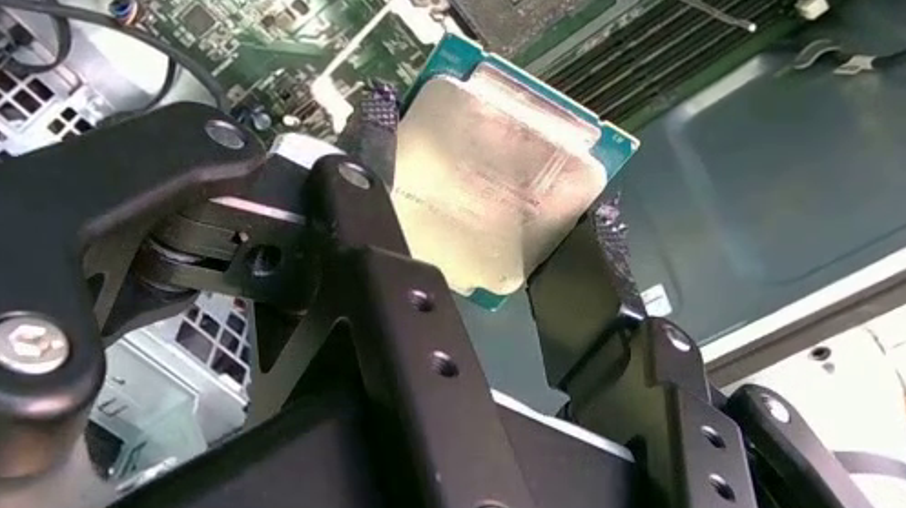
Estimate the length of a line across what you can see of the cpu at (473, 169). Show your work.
Actual size ~ 4.3 cm
Opposite edges: (398, 123), (570, 230)
Size in pixels = sqrt((570 - 398)**2 + (230 - 123)**2) = 203 px
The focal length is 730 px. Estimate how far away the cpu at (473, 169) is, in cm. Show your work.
Distance from the camera = focal length * actual size / size in pixels = 730 * 4.3 / 203 = 15.5 cm
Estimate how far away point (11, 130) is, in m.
0.31
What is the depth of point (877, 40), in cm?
27.5
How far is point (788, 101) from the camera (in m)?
0.29
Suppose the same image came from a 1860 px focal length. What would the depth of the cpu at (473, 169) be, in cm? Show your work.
Distance from the camera = focal length * actual size / size in pixels = 1860 * 4.3 / 203 = 39.4 cm
